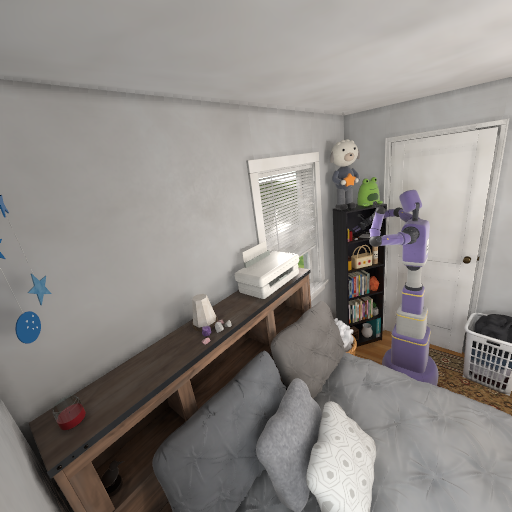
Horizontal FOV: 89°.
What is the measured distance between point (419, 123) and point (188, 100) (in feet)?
6.501

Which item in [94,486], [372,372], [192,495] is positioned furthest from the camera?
[372,372]

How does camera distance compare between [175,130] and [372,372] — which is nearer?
[175,130]

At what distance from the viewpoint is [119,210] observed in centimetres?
104.3

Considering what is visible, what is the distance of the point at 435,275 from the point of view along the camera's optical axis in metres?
2.466

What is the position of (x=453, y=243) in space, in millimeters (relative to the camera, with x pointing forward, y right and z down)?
(2293, 1751, -111)

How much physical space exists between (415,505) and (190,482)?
85.8 centimetres

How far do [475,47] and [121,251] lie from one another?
5.525 feet

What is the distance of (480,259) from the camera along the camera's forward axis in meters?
2.216

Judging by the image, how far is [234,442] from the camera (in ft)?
3.327

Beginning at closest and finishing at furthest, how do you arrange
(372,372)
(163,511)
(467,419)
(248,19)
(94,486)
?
(248,19) < (94,486) < (163,511) < (467,419) < (372,372)

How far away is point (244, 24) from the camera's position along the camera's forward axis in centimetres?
64.5

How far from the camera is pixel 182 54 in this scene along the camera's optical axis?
758 mm

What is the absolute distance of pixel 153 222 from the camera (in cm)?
115.9

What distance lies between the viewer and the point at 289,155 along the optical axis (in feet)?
6.143

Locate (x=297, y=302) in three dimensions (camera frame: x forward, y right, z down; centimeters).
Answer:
(190.7, 30.6, 34.3)

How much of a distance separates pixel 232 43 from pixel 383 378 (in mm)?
1780

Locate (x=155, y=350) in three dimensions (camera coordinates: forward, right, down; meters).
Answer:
(1.158, -0.450, 0.423)

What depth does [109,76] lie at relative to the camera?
0.840 metres

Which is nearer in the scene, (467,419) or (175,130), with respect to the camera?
(175,130)

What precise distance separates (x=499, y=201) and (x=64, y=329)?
2908mm

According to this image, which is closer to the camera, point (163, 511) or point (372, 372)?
point (163, 511)

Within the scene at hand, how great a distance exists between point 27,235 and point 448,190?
109.22 inches
